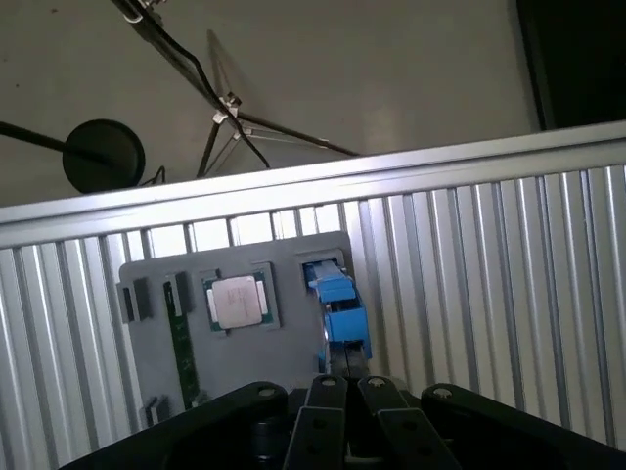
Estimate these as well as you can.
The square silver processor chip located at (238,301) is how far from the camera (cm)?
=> 34.1cm from the camera.
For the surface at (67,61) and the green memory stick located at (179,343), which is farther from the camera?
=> Farther: the surface at (67,61)
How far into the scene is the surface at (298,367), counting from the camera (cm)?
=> The depth is 34.9cm.
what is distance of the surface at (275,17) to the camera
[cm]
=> Looks like 124.8cm.
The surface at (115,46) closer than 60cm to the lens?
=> no
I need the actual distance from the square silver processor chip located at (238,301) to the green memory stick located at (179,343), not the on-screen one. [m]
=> They're about 0.063m apart.
